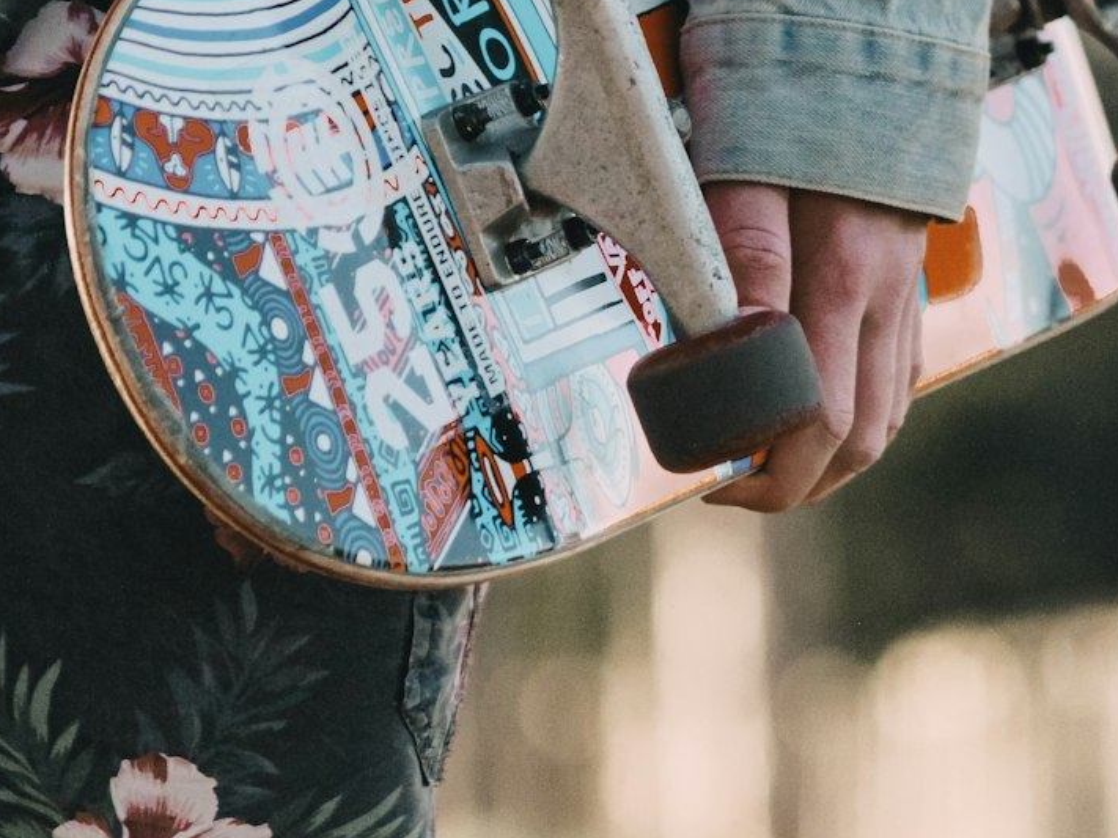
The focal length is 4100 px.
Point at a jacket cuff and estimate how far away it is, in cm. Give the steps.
Position in the image: (835, 109)
Endpoints: (684, 80), (978, 135)
Size in pixels = sqrt((978 - 684)^2 + (135 - 80)^2) = 299 px
Real size ≈ 9.9 cm
Distance from the camera = focal length * real size / size in pixels = 4100 * 9.9 / 299 = 135.8 cm
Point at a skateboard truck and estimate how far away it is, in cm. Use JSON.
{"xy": [607, 147], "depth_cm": 130.4}
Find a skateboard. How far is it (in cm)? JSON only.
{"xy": [538, 194], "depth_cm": 133.1}
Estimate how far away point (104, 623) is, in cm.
129.7
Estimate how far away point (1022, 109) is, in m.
1.544
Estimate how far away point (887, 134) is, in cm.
135.6
